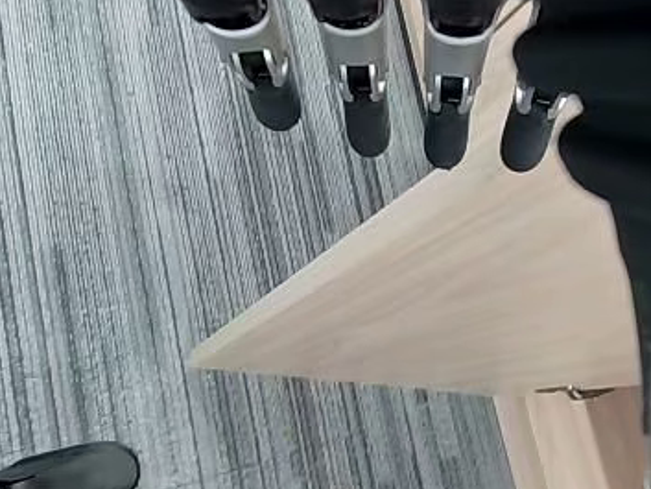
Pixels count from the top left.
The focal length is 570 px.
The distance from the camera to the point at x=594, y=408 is 730 millimeters.
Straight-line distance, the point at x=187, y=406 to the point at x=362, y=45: 531 millimeters.
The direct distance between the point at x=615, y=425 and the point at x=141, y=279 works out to 627 millimeters.
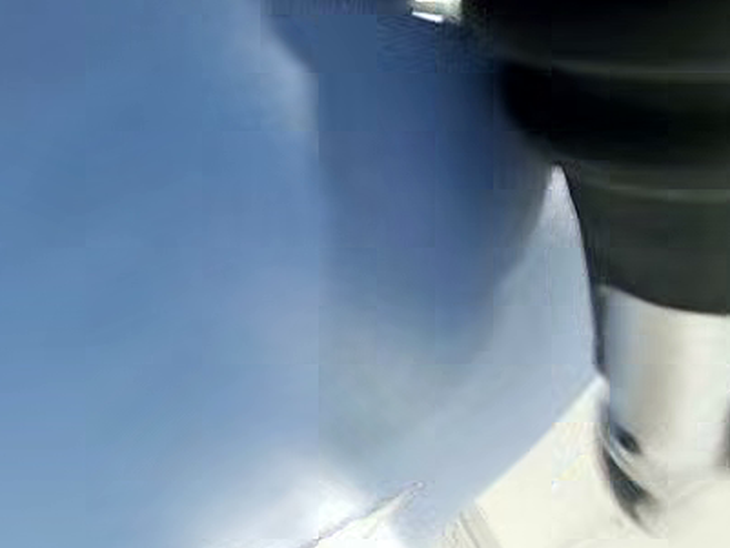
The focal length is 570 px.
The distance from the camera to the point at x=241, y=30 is 60 millimeters.
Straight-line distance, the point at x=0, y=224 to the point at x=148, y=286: 18 millimeters.
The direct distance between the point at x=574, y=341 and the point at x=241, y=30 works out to 121 millimeters.
